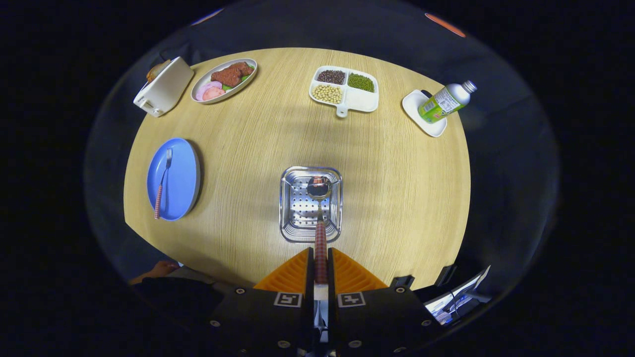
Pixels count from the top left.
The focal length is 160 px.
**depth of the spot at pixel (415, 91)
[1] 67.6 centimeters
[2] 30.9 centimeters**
2

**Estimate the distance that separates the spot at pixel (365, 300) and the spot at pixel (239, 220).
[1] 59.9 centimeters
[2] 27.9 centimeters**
2

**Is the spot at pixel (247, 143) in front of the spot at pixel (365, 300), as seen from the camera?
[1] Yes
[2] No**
2

